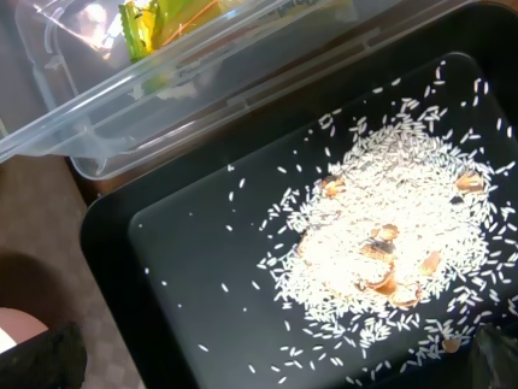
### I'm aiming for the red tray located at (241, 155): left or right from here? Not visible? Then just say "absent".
absent

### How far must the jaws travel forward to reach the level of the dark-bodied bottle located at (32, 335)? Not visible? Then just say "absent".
absent

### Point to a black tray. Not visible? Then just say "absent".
(180, 283)

